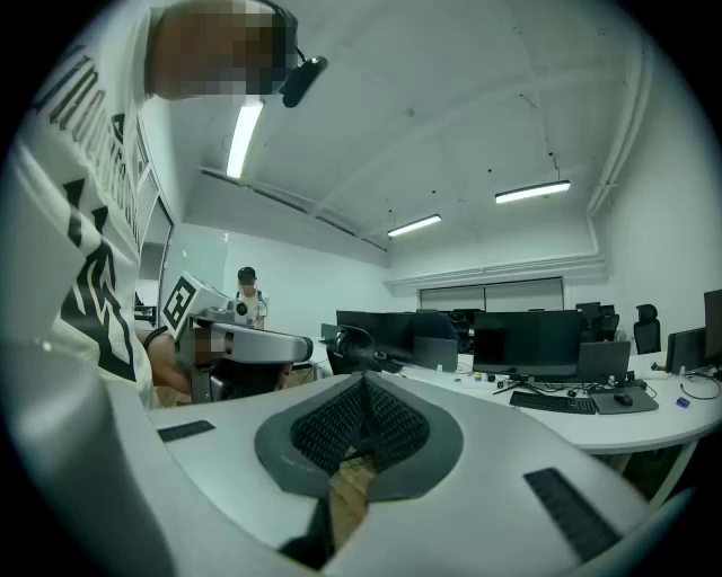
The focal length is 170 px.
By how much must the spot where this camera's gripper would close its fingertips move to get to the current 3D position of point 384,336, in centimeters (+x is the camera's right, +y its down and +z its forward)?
(19.4, 37.0, 138.4)

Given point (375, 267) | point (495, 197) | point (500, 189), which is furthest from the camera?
point (375, 267)

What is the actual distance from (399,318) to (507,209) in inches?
150.34

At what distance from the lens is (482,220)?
3.398 m

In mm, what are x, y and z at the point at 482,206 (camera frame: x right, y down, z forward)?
(2597, -1809, 3067)

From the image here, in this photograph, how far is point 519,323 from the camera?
739 millimetres

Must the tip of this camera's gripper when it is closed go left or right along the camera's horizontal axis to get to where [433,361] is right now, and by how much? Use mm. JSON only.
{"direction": "right", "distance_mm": 581}

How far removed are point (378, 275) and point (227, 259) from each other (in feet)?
12.285

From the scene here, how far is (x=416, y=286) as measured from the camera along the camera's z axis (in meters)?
4.767

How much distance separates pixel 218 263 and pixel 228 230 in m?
0.653

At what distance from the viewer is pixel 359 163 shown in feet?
8.045

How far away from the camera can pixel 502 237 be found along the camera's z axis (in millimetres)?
3047

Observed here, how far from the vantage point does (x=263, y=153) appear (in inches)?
84.20

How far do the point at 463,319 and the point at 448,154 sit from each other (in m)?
2.962

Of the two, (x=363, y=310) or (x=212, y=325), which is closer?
(x=212, y=325)

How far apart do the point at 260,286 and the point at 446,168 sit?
3823 mm

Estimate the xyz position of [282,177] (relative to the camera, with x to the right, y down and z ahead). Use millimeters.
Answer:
(-1537, -2137, 2728)

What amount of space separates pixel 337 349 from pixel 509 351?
100.0 cm

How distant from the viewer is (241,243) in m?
2.663

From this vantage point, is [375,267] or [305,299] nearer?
[305,299]

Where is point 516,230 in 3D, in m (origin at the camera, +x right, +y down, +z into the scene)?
(3.269, -1.265, 2.817)

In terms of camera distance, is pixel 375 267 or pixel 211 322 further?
pixel 375 267

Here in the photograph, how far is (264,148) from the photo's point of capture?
2.016 m

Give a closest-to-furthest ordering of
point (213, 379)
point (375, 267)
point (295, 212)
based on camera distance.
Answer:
point (213, 379), point (295, 212), point (375, 267)

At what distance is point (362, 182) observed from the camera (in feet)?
9.487

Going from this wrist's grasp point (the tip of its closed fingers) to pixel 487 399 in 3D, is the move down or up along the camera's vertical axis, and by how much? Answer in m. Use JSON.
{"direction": "down", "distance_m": 0.541}

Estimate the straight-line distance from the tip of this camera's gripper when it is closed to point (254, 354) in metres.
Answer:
0.112
